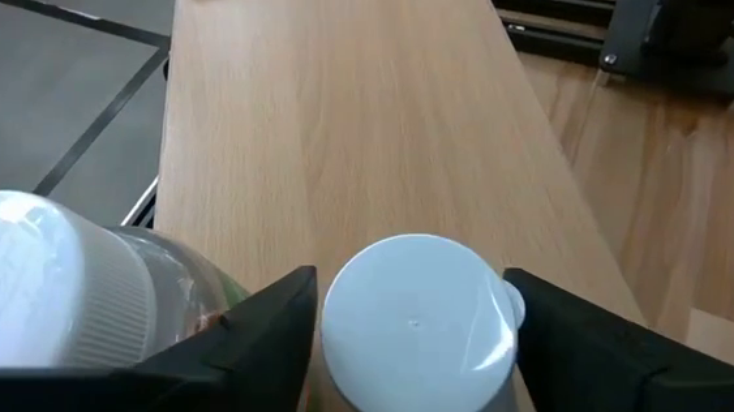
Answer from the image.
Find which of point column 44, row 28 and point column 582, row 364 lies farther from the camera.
point column 44, row 28
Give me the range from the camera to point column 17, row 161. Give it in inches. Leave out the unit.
66.8
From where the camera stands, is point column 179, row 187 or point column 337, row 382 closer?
point column 337, row 382
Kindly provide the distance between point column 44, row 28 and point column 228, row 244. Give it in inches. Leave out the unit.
102.4
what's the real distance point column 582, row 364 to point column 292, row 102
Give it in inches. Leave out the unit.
7.6
